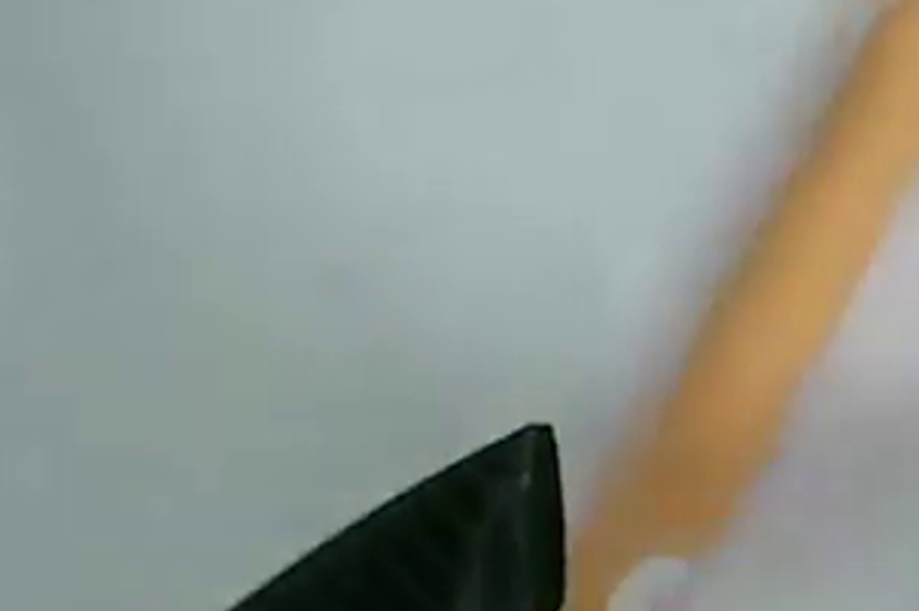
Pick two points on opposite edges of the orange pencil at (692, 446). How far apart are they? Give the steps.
Physical size ≈ 1.4 cm
Opposite edges: (647, 423), (755, 479)
Size in the image = sqrt((755 - 647)^2 + (479 - 423)^2) = 122 px
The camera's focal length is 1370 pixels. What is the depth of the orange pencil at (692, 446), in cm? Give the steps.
Distance = focal length * physical size / size in the image = 1370 * 1.4 / 122 = 15.7 cm
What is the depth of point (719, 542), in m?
0.157
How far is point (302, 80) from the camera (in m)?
0.168
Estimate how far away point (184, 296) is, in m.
0.170
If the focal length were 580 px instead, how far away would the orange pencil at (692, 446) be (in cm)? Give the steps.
Distance = focal length * physical size / size in the image = 580 * 1.4 / 122 = 6.7 cm
